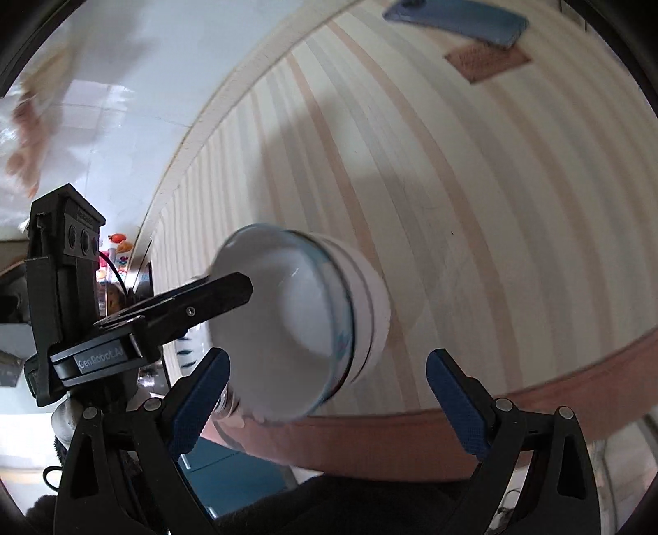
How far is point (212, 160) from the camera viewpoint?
1.257 ft

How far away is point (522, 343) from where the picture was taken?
0.13m

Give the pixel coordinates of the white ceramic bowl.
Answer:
(370,304)

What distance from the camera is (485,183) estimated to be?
14.2 cm

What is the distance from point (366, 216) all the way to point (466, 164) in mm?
91

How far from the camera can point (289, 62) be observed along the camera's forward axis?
268mm

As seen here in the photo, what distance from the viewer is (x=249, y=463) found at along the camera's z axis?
3.552ft

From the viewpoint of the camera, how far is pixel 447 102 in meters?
0.15

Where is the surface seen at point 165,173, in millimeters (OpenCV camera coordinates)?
(-372, -244, 457)

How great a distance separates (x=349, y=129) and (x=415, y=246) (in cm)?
13.0

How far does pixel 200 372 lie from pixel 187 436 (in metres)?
0.03

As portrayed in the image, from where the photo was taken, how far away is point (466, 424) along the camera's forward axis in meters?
0.07

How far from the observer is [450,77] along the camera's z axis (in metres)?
0.14

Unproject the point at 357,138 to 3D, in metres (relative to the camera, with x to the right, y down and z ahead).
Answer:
(0.026, -0.128, 0.204)

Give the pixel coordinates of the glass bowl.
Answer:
[283, 324]

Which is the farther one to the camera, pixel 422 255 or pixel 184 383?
pixel 422 255

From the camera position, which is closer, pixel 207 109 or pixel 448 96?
pixel 448 96

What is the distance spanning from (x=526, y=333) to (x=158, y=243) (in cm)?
76.2

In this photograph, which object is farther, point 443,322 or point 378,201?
point 378,201
